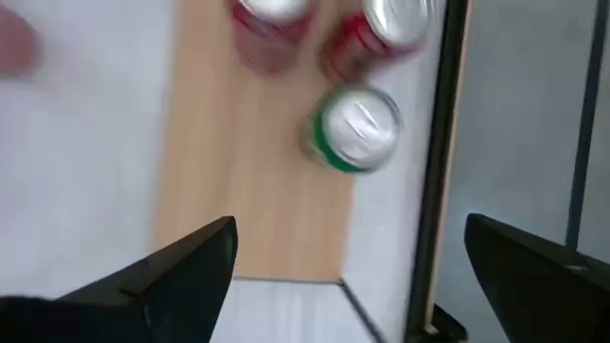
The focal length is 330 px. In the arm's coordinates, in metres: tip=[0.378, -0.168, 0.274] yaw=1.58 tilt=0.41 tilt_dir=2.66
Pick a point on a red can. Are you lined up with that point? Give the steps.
Red can: at (271, 21)
Spot straight below the gripper: (284, 200)
Error right in the image ≈ -0.020 m
Error up in the image ≈ 0.127 m
Image right, in the arm's axes = (cos(yaw), sin(yaw)) = (cos(1.58), sin(1.58)) = (-0.009, 1.000)
Image up, in the arm's axes = (-sin(yaw), cos(yaw)) = (-1.000, -0.009)
Move = error right * image right + error up * image up = -0.020 * (-0.009, 1.000) + 0.127 * (-1.000, -0.009) = (-0.127, -0.021) m
Goal = tip + move = (0.378, -0.168) + (-0.127, -0.021) = (0.251, -0.189) m
Length of the move = sqrt((-0.127)^2 + (-0.021)^2) = 0.129 m
Lined up (within 0.02 m)? 0.129 >= 0.02, so no
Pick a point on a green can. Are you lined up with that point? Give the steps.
Green can: at (354, 127)
Spot straight below the gripper: (284, 200)
Error right in the image ≈ 0.049 m
Error up in the image ≈ 0.064 m
Image right, in the arm's axes = (cos(yaw), sin(yaw)) = (cos(1.58), sin(1.58)) = (-0.009, 1.000)
Image up, in the arm's axes = (-sin(yaw), cos(yaw)) = (-1.000, -0.009)
Move = error right * image right + error up * image up = 0.049 * (-0.009, 1.000) + 0.064 * (-1.000, -0.009) = (-0.064, 0.048) m
Goal = tip + move = (0.378, -0.168) + (-0.064, 0.048) = (0.314, -0.120) m
Length of the move = sqrt((-0.064)^2 + 0.048^2) = 0.080 m
Lined up (within 0.02 m)? 0.080 >= 0.02, so no
